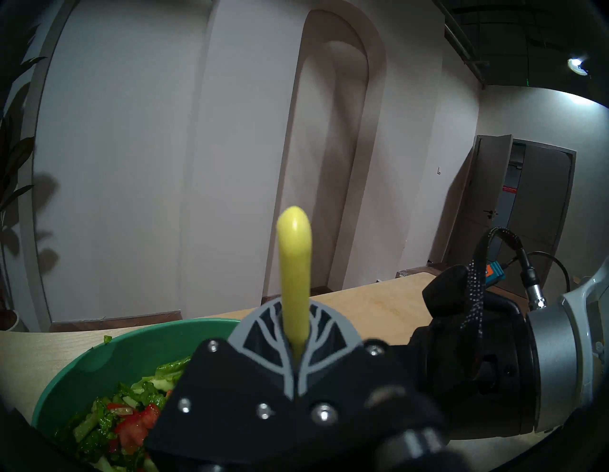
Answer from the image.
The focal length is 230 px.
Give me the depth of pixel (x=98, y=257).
1.1 m
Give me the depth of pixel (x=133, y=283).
1.3 m
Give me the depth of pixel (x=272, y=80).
1.2 m
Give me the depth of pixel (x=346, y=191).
2.0 m
